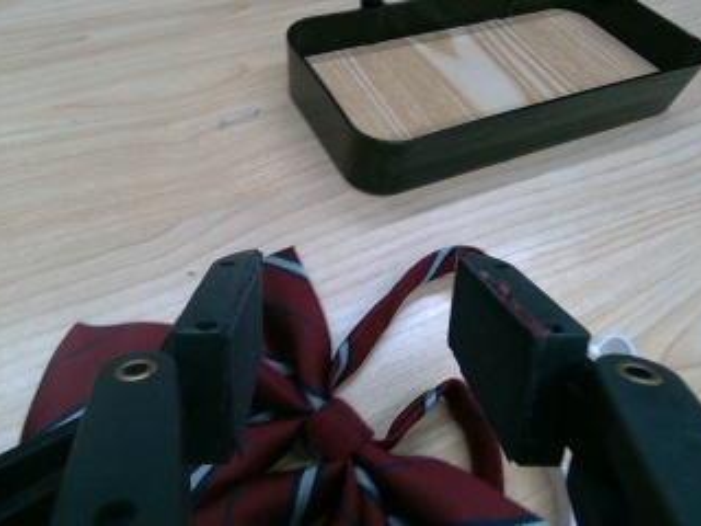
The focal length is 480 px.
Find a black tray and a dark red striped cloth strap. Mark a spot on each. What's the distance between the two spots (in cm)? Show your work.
Black tray: pixel (386, 167), depth ≈ 19.3 cm
Dark red striped cloth strap: pixel (366, 485), depth ≈ 12.9 cm
Gap across the image ≈ 10.0 cm
Depth gap = 19.3 − 12.9 = 6.4 cm
Straight-line distance = √(gap across the image² + depth gap²) = √(10.0² + 6.4²) = 11.9 cm
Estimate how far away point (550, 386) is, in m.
0.07
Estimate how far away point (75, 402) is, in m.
0.14
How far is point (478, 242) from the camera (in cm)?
19.6
